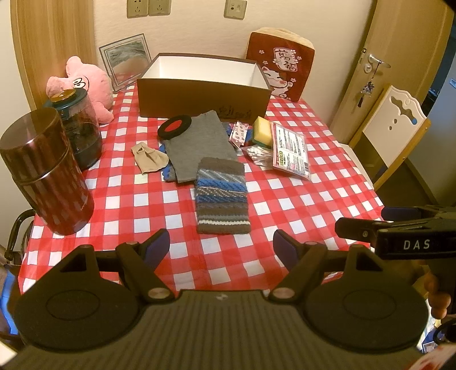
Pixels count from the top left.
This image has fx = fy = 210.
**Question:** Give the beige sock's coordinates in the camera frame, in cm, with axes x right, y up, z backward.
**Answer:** -15.2, 4.7, -43.1

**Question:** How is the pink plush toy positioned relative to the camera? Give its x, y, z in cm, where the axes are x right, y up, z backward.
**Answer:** -34.6, 27.3, -42.2

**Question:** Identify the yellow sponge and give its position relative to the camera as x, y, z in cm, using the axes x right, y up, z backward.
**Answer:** 9.5, 13.1, -48.9

